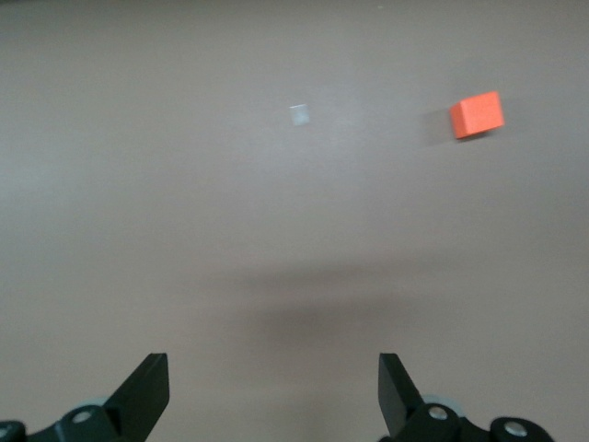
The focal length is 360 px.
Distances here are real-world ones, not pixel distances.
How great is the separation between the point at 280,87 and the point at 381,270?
330 millimetres

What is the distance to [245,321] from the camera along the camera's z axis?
59.4 centimetres

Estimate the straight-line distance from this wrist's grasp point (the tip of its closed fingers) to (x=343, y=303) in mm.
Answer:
428

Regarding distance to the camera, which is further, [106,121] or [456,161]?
[106,121]

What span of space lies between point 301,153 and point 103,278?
1.304 feet

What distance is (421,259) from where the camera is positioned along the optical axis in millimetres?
563

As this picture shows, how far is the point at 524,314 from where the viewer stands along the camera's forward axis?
0.558 meters

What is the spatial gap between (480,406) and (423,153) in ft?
1.379

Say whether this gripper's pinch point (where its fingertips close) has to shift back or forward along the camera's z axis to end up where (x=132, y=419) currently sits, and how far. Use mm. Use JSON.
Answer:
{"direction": "back", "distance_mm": 47}

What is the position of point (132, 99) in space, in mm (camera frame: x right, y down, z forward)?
(-268, -203, 575)

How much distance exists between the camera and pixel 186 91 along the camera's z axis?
0.567m

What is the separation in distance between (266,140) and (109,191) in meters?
0.276

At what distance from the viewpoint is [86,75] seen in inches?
22.70

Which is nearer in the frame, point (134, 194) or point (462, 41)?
point (462, 41)

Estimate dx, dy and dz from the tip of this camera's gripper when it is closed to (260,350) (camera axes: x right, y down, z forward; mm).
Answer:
(-51, 147, 432)

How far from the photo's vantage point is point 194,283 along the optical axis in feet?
1.951

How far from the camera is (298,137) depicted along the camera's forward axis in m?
0.560

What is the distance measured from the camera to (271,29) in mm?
548

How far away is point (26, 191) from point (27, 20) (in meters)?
0.276

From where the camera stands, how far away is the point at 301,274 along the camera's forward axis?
1.901 feet

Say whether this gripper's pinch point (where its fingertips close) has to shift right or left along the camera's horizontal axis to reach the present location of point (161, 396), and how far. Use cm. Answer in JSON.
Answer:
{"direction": "left", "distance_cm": 4.4}

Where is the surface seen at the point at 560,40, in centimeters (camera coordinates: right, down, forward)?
(38.4, -27.0, 51.8)

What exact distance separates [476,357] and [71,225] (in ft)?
2.317

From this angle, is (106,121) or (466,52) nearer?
(466,52)

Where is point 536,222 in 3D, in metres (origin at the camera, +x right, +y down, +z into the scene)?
(0.367, -0.004, 0.544)
